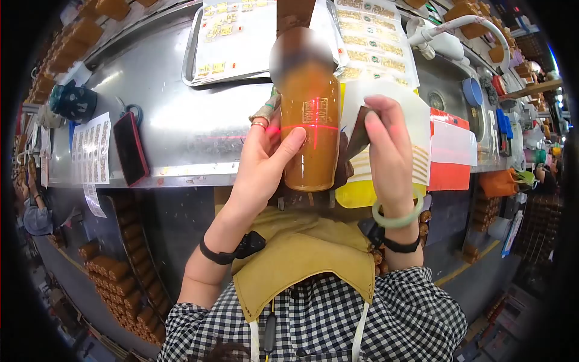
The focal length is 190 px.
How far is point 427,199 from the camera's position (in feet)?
2.720

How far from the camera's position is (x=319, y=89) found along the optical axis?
0.226m

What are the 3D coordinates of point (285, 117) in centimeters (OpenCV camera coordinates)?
(-1.4, -7.7, 24.0)

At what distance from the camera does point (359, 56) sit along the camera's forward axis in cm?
34.2

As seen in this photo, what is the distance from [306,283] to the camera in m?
0.227

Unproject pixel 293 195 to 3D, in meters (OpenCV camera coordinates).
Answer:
(-0.004, 0.037, 0.339)

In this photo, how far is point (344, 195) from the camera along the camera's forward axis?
1.147 ft

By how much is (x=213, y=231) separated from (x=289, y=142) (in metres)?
0.160

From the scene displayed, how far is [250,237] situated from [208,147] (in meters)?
0.190

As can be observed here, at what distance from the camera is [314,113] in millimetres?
214

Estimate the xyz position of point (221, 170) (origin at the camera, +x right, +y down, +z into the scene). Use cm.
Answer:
(-14.3, -0.9, 34.1)

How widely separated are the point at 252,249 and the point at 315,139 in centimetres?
20.9

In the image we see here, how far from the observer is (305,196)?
1.124 ft

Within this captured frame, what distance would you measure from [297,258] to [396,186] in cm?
13.9

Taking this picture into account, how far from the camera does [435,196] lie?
1.027 metres

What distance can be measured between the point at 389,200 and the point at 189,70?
1.434 ft

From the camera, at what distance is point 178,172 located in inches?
12.88

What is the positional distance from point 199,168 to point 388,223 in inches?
13.44
